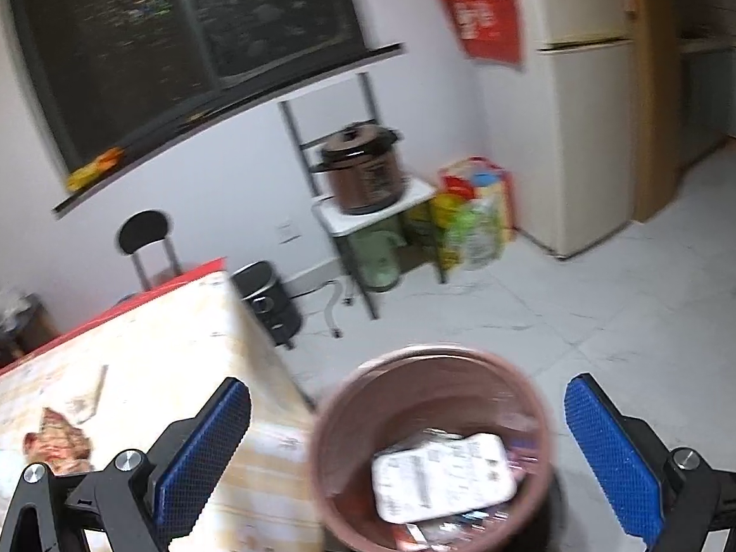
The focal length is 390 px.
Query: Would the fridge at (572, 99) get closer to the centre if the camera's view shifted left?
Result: No.
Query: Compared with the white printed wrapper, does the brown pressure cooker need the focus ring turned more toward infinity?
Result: Yes.
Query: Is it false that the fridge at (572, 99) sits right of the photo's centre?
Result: No.
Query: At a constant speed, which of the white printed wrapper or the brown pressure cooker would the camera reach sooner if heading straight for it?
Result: The white printed wrapper.
